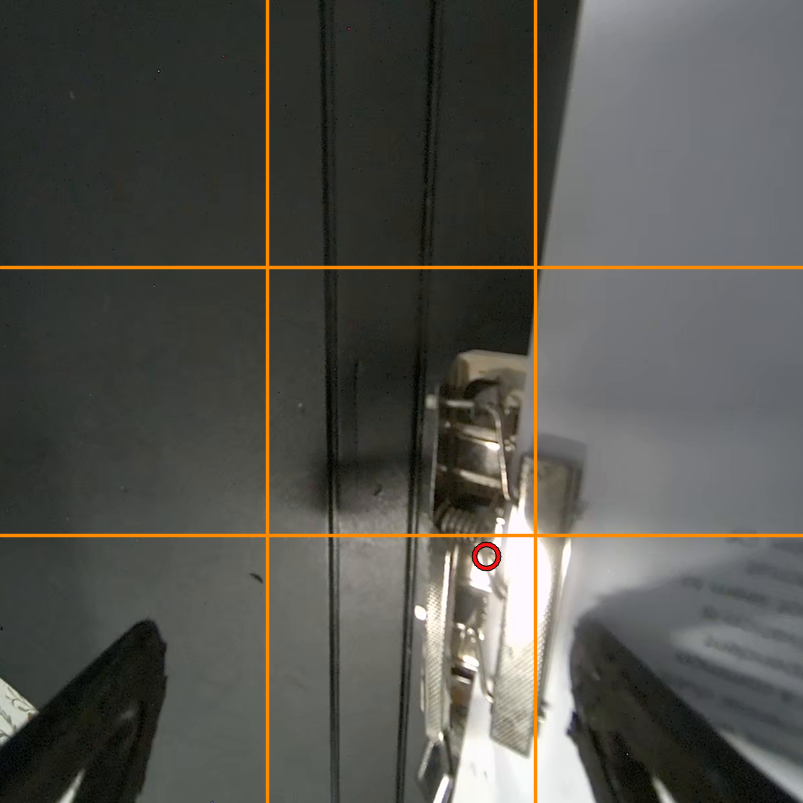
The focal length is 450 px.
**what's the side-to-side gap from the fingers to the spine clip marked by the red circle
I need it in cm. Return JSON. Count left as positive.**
{"left_cm": -2.5}

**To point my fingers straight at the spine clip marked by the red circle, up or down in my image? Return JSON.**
{"answer": "up"}

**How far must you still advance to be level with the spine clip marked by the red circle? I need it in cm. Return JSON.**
{"answer_cm": 0.7}

